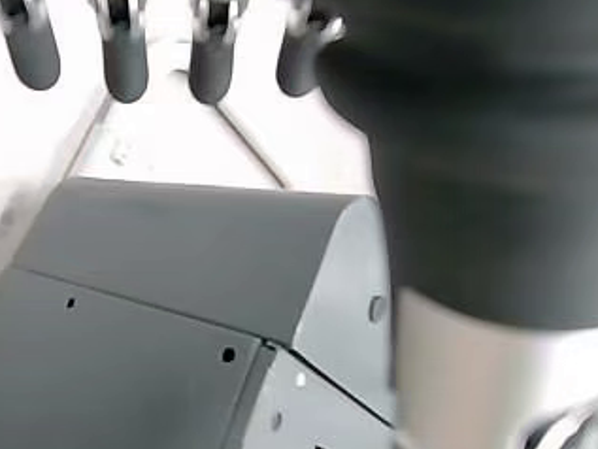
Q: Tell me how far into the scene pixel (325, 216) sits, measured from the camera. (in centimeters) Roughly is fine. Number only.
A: 43
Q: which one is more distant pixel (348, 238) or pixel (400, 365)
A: pixel (348, 238)
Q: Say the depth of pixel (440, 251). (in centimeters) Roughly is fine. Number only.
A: 7
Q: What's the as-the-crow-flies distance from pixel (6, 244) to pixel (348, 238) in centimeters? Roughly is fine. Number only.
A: 40
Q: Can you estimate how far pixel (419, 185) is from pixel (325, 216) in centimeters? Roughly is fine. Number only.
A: 36
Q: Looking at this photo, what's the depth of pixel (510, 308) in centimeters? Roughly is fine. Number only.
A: 6
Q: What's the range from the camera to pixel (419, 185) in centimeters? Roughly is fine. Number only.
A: 6
